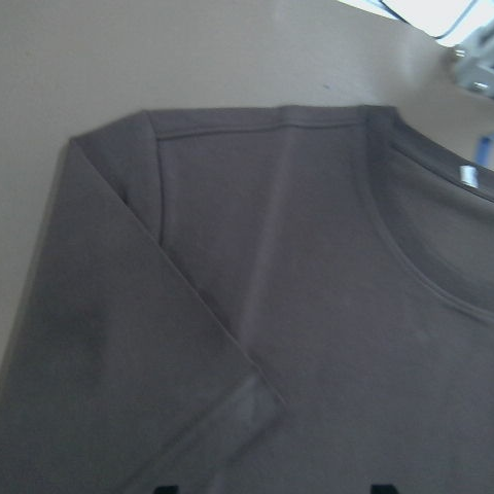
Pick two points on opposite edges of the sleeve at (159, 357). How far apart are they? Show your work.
Actual size ~ 12.7 cm
Endpoints: (24, 316), (274, 392)
Size in pixels = sqrt((274 - 24)**2 + (392 - 316)**2) = 261 px
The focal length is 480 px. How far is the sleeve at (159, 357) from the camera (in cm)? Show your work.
Depth = focal length * actual size / size in pixels = 480 * 12.7 / 261 = 23.4 cm
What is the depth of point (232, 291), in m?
0.251
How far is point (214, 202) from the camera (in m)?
0.260
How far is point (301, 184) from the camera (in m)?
0.277
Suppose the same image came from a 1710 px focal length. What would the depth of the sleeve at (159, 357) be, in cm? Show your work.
Depth = focal length * actual size / size in pixels = 1710 * 12.7 / 261 = 83.2 cm
